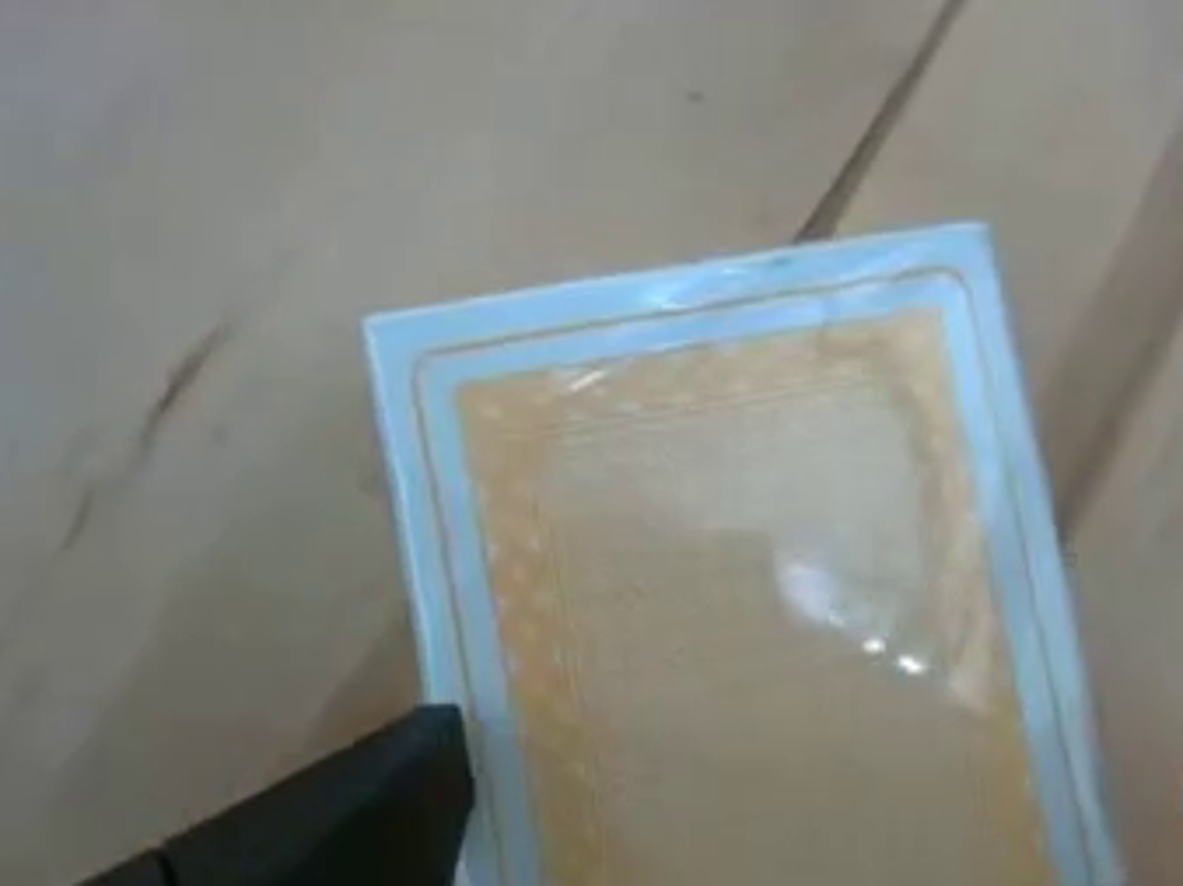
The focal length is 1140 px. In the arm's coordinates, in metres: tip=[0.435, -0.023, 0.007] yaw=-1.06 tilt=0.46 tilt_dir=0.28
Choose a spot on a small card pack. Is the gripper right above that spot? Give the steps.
Small card pack: at (764, 667)
Where the gripper would land: (827, 745)
Error right in the picture ≈ -0.006 m
Error up in the picture ≈ 0.008 m
Picture right, in the arm's axes = (cos(yaw), sin(yaw)) = (cos(-1.06), sin(-1.06)) = (0.489, -0.872)
Picture up, in the arm's axes = (-sin(yaw), cos(yaw)) = (0.872, 0.489)
Move = error right × picture right + error up × picture up = -0.006 × (0.489, -0.872) + 0.008 × (0.872, 0.489) = (0.004, 0.009) m
Target = tip + move = (0.435, -0.023) + (0.004, 0.009) = (0.439, -0.014) m
Length of the move = √(0.004² + 0.009²) = 0.010 m
Lined up (within 0.02 m)? 0.010 < 0.02, so yes
